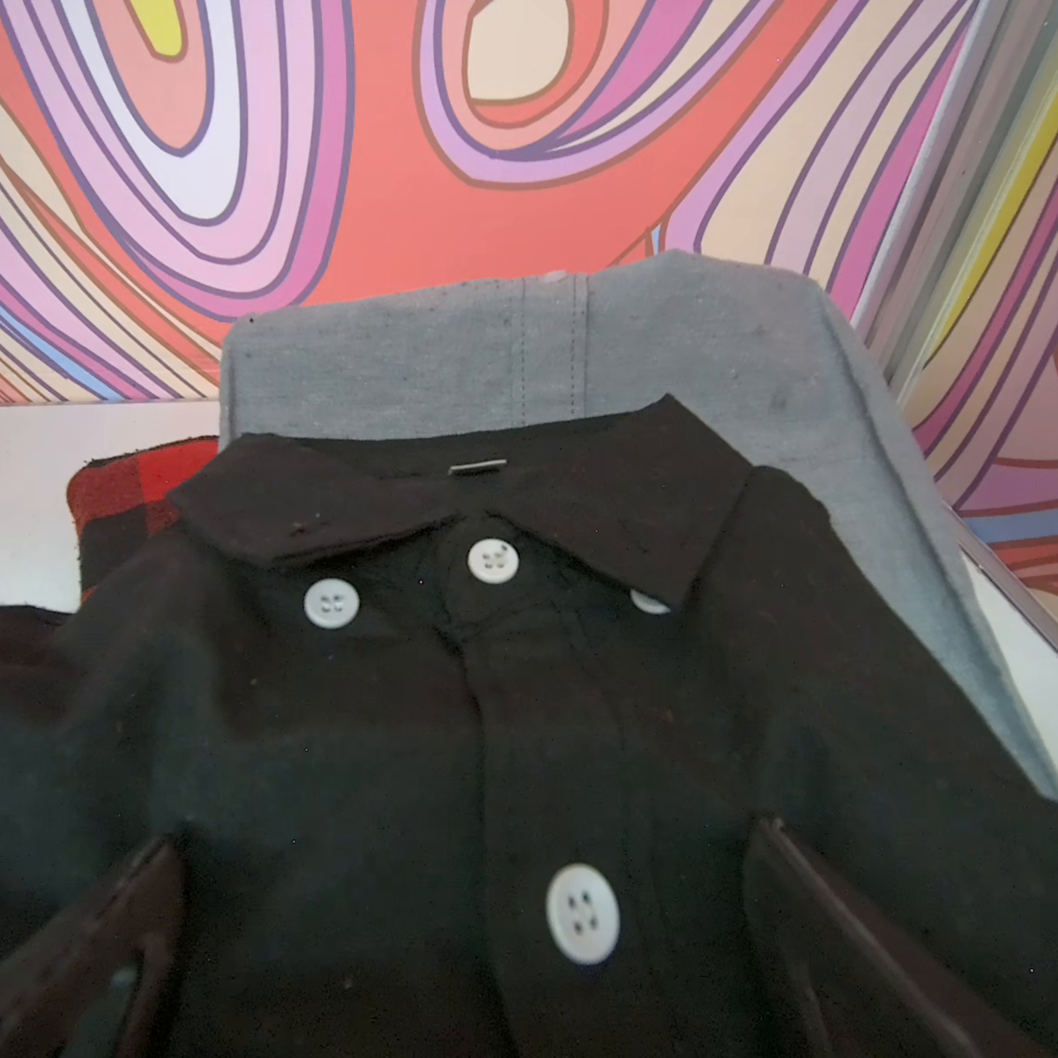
[request] Width across the white button located at (583, 912), please. [mm] A rough figure will do.
[reply] 11 mm, roughly.
[request] Tell me how far into the scene the white button located at (583, 912) sits, measured from the camera. [mm] A rough figure will do.
[reply] 91 mm, roughly.
[request] From this vantage point, how far off is the dark shirt? [mm] A rough figure will do.
[reply] It's 125 mm away.
[request] From the camera, how far is the grey cloth? [mm] A rough figure will do.
[reply] 230 mm.
